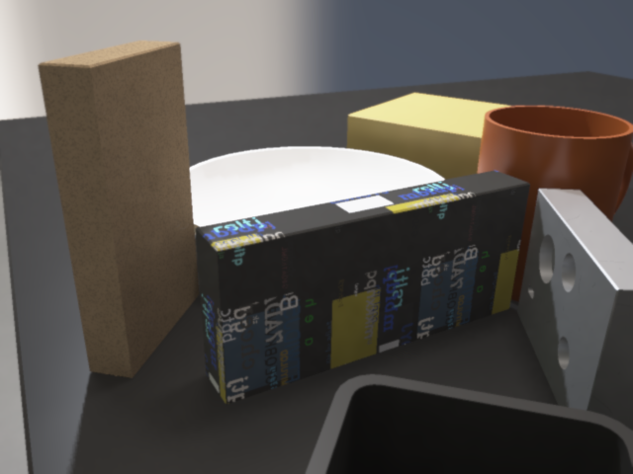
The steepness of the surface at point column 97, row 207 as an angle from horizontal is 90 deg.
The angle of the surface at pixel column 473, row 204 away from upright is 0 deg.
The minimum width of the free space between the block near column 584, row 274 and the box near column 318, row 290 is 0.005 metres.
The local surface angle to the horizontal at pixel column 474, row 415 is 90 deg.
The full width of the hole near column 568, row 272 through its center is 0.016 metres.
